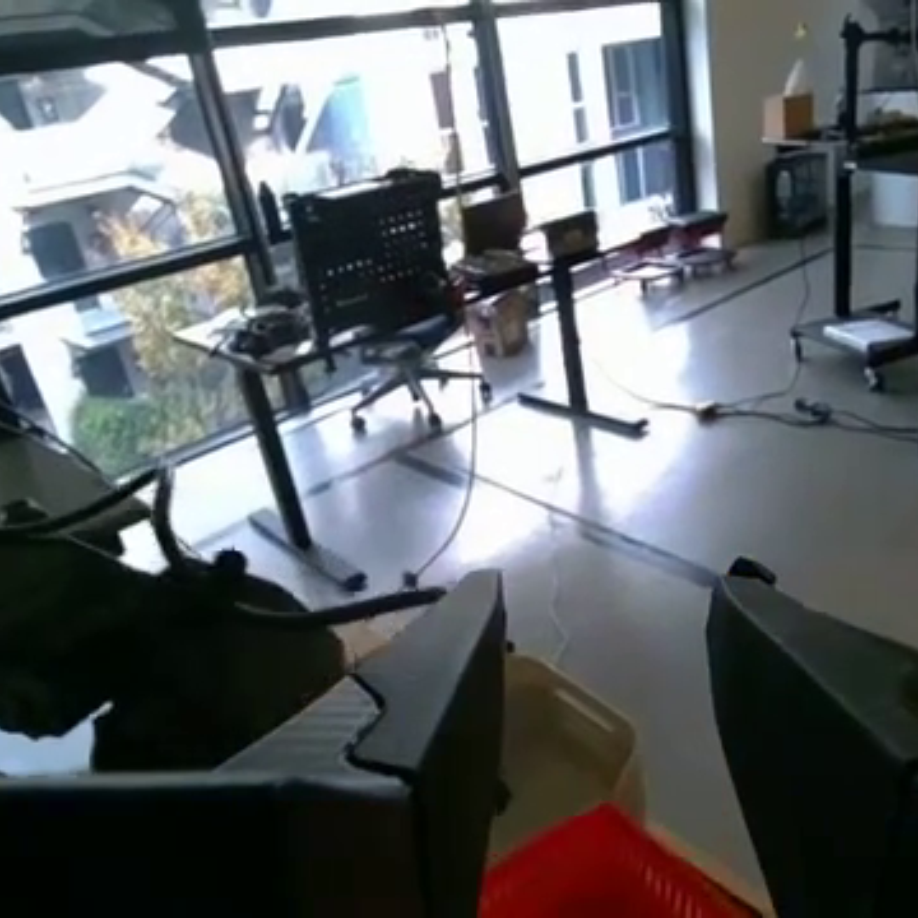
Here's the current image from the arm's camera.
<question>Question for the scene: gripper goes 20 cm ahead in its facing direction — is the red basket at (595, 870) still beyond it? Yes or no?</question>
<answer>yes</answer>
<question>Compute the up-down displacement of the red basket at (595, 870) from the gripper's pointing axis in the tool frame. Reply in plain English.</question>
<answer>Relative to where the jaws point in the wrist view, the red basket at (595, 870) is 34.6 cm down.</answer>
